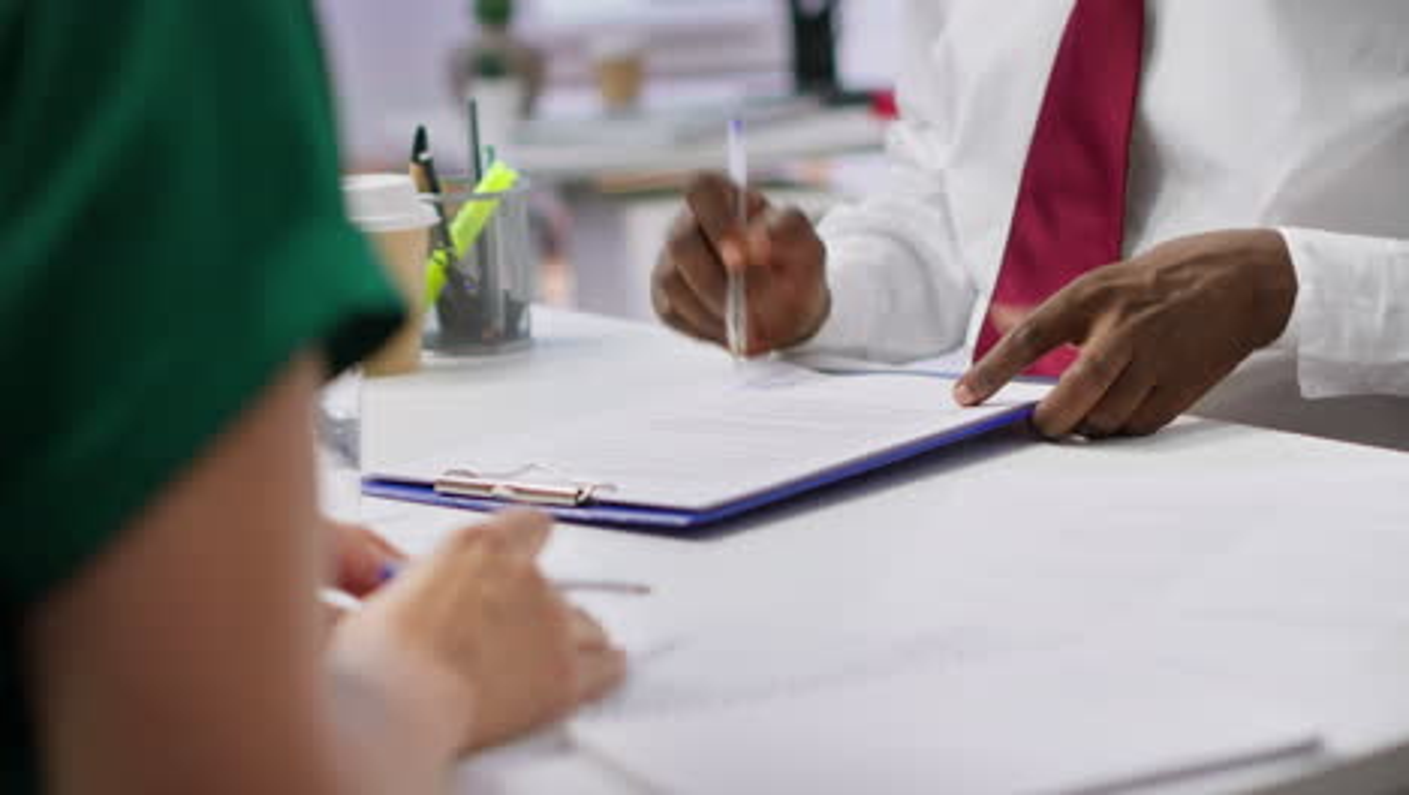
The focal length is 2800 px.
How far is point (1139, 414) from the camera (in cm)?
136.9
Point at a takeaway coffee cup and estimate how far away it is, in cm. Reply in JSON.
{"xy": [398, 257], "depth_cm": 156.8}
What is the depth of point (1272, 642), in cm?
108.3
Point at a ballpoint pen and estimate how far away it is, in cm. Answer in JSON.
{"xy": [742, 224], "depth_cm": 158.9}
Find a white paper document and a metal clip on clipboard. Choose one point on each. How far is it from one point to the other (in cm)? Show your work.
White paper document: at (724, 435), depth ≈ 133.5 cm
Metal clip on clipboard: at (519, 486), depth ≈ 127.2 cm
Gap in the image plane ≈ 9.6 cm
Depth gap = 133.5 − 127.2 = 6.3 cm
Straight-line distance = √(gap in the image plane² + depth gap²) = √(9.6² + 6.3²) = 11.5 cm
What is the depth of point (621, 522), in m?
1.231
